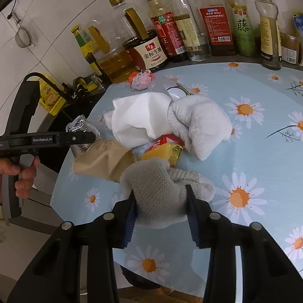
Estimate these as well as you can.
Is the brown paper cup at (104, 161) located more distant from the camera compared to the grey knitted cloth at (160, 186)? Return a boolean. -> true
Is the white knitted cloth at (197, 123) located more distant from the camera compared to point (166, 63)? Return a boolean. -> false
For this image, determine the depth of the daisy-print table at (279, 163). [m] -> 0.122 meters
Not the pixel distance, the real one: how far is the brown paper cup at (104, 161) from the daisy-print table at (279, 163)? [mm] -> 217 millimeters
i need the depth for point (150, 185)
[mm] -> 102 millimeters
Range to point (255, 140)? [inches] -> 6.0 inches
